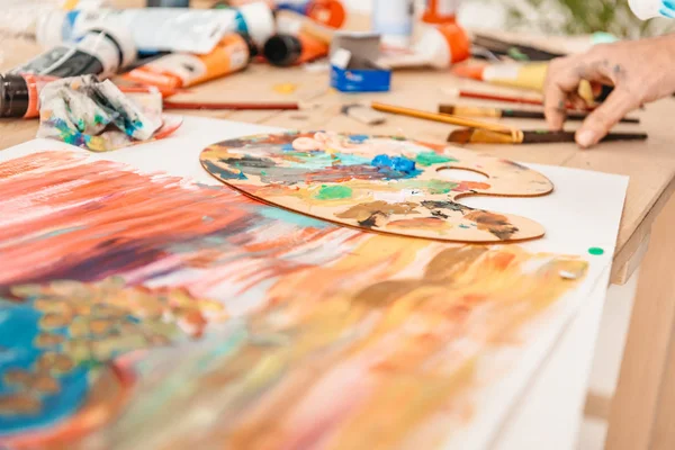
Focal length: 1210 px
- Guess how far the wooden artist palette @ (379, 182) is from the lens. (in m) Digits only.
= 1.003
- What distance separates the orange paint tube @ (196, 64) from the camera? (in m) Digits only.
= 1.302
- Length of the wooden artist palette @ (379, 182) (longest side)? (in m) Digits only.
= 0.288
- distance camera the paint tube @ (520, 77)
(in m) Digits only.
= 1.384
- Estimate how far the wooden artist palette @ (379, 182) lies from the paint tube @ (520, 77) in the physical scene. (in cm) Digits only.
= 44.0
